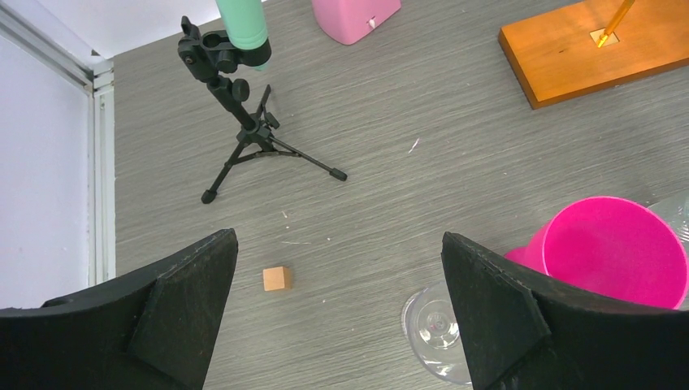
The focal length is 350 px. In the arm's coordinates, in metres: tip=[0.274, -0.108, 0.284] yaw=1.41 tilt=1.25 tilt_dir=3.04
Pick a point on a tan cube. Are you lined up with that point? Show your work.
Tan cube: pixel (276, 275)
Where the gripper would land if lowered vertically: (380, 298)
Gap right in the image ≈ -0.115 m
Gap up in the image ≈ 0.025 m
Image right, in the arm's axes = (cos(yaw), sin(yaw)) = (cos(1.41), sin(1.41)) = (0.160, 0.987)
Image up, in the arm's axes = (-sin(yaw), cos(yaw)) = (-0.987, 0.160)
Move = gap right × image right + gap up × image up = -0.115 × (0.160, 0.987) + 0.025 × (-0.987, 0.160) = (-0.043, -0.110) m
Target = tip + move = (0.274, -0.108) + (-0.043, -0.110) = (0.231, -0.218) m
Length of the move = √((-0.043)² + (-0.110)²) = 0.118 m
Lined up (within 0.02 m)? 0.118 ≥ 0.02, so no
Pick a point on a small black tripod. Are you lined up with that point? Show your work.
Small black tripod: pixel (209, 54)
Where the gripper would land if lowered vertically: (380, 298)
Gap right in the image ≈ -0.121 m
Gap up in the image ≈ 0.177 m
Image right, in the arm's axes = (cos(yaw), sin(yaw)) = (cos(1.41), sin(1.41)) = (0.160, 0.987)
Image up, in the arm's axes = (-sin(yaw), cos(yaw)) = (-0.987, 0.160)
Move = gap right × image right + gap up × image up = -0.121 × (0.160, 0.987) + 0.177 × (-0.987, 0.160) = (-0.194, -0.091) m
Target = tip + move = (0.274, -0.108) + (-0.194, -0.091) = (0.080, -0.199) m
Length of the move = √((-0.194)² + (-0.091)²) = 0.214 m
Lined up (within 0.02 m)? 0.214 ≥ 0.02, so no
